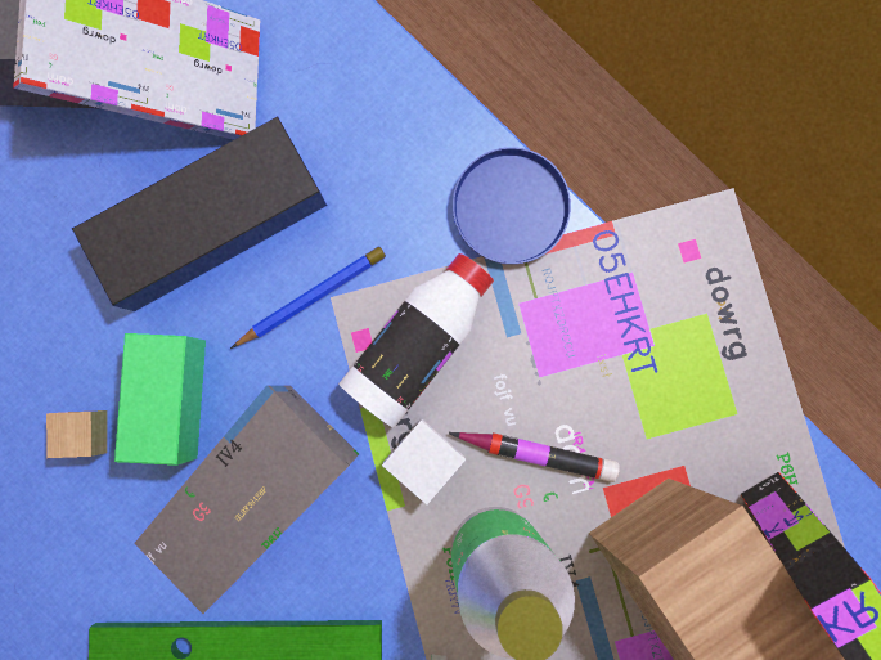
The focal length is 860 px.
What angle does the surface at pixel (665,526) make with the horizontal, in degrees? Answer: 90 deg
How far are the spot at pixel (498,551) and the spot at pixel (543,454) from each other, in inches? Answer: 5 inches
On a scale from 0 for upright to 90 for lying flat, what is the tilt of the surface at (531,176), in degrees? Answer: 90 deg
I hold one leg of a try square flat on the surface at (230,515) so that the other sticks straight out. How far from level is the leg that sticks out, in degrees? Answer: 59 deg
